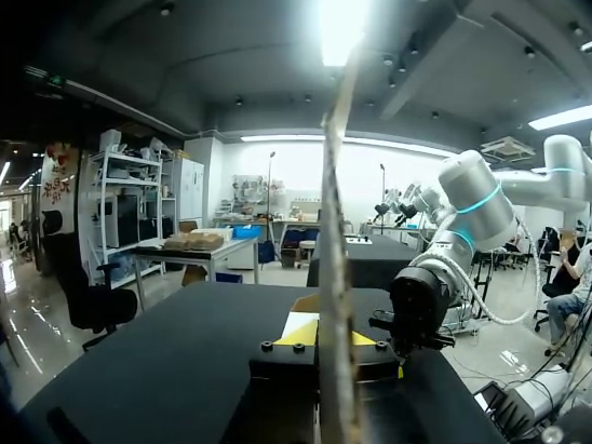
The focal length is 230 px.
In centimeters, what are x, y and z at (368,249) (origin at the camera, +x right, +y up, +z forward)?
(48.5, -17.8, 145.3)

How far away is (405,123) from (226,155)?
4.035 meters

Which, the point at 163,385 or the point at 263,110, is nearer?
the point at 163,385

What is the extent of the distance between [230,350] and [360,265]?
89.4 cm

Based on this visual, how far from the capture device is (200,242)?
4.600 ft

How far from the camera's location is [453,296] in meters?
0.292

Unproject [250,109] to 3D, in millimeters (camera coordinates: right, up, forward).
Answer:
(-1050, 2456, 4477)

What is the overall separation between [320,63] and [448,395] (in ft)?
12.825

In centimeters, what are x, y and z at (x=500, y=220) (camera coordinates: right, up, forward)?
(35.1, 1.2, 27.5)

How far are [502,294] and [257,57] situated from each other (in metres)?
5.010

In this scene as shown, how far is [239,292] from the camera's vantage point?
691mm

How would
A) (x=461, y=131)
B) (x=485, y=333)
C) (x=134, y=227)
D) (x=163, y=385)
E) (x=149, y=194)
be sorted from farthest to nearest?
(x=461, y=131) > (x=149, y=194) > (x=134, y=227) > (x=485, y=333) > (x=163, y=385)

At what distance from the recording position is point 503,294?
6.662 feet

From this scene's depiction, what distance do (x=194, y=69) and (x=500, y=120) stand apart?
19.601 feet

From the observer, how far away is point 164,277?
2984mm

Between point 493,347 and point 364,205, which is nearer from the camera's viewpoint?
point 493,347

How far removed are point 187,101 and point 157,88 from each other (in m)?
0.994

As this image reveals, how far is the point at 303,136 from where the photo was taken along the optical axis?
467.2 cm

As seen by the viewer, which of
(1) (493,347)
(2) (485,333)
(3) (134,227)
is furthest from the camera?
(3) (134,227)

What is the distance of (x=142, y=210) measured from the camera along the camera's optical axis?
3058 mm

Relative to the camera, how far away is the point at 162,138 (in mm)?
3791

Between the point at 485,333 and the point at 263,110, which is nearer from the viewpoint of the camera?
the point at 485,333

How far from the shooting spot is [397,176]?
4711 millimetres
